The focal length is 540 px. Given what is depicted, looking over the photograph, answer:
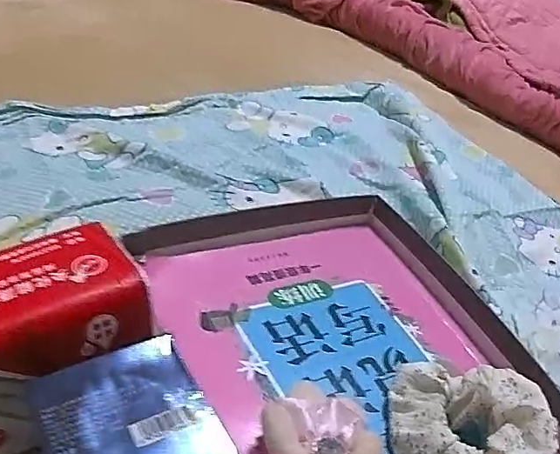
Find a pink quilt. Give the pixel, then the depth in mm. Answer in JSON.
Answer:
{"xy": [553, 84], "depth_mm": 748}

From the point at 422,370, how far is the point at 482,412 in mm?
45

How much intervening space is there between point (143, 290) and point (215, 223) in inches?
5.71

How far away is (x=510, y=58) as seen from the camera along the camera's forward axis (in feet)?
2.762

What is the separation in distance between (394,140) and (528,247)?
21.1 centimetres

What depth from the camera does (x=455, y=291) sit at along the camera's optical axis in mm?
388

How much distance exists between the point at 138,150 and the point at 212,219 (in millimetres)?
157

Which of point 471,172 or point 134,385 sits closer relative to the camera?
point 134,385

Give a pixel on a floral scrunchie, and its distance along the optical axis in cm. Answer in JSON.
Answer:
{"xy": [475, 432], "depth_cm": 28.1}

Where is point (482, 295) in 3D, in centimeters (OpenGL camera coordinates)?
(15.6, -4.6, -38.7)

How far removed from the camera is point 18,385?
0.700ft

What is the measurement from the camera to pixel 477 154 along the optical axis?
619mm

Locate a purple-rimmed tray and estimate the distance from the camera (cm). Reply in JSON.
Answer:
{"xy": [379, 210], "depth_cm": 44.8}

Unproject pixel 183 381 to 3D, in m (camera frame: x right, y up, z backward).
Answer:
(-0.042, -0.067, -0.223)

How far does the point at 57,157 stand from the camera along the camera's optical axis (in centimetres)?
47.8

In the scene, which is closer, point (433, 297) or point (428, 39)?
point (433, 297)

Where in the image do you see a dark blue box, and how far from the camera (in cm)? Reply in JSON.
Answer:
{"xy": [135, 432], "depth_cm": 19.9}

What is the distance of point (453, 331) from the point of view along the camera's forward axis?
0.376m

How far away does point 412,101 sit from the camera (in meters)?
0.692

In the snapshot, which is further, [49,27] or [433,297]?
[49,27]

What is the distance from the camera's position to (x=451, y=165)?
23.26 inches
